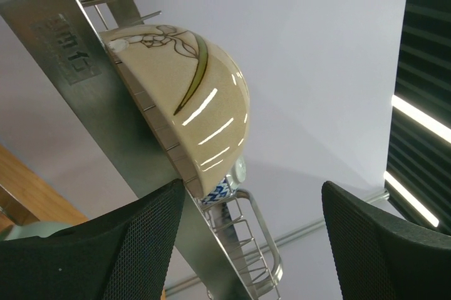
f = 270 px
The left-right offset of the glossy cream ceramic bowl at pixel x=188, y=94 with respect to the end effector is 3 cm left.
The distance between the lens and the glossy cream ceramic bowl at pixel x=188, y=94 is 13 cm.
